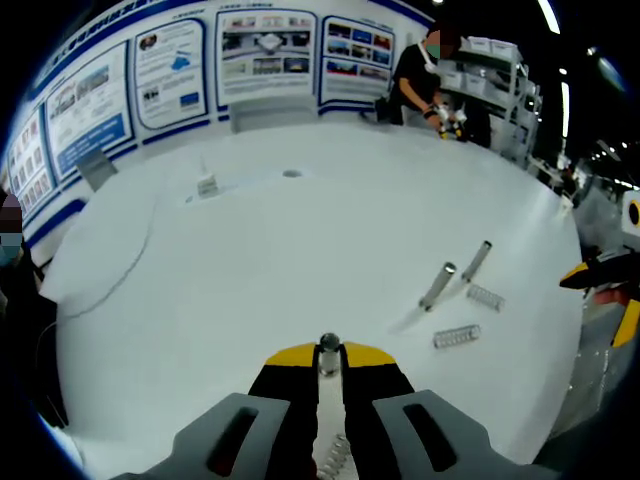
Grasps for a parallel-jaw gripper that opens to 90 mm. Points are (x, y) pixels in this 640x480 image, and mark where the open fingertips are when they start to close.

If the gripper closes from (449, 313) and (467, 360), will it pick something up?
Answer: No

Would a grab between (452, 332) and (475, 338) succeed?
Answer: No

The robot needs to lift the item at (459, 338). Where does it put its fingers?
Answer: [[446, 323], [466, 351]]

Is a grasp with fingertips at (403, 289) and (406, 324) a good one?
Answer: No

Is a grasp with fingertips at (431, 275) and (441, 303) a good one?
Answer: Yes

